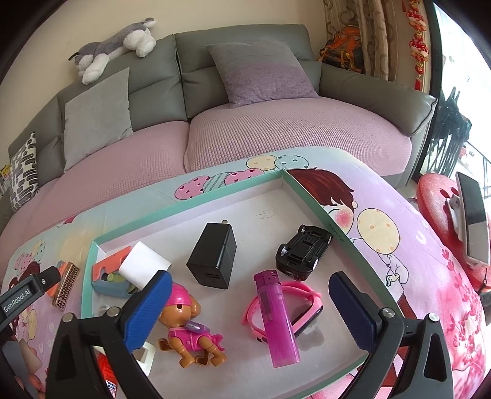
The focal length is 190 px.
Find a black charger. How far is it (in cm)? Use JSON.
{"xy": [210, 262], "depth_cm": 15.0}
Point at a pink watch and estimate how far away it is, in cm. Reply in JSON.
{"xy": [299, 288], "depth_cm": 14.9}
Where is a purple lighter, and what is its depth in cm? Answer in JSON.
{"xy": [284, 349], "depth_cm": 10.5}
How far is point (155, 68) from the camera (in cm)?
63.7
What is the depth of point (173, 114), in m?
0.740
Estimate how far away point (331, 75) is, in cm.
73.6
